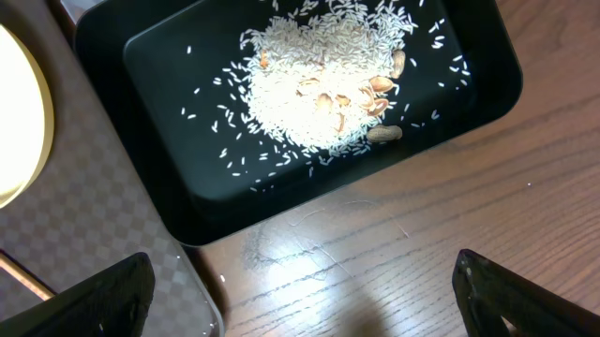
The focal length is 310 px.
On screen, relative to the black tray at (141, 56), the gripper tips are lower.
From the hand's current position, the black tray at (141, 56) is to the left.
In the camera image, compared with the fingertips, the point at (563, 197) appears higher.
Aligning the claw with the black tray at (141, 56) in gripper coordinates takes 13.1 cm to the left and 5.1 cm up.
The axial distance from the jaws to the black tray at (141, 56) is 19.4 cm.
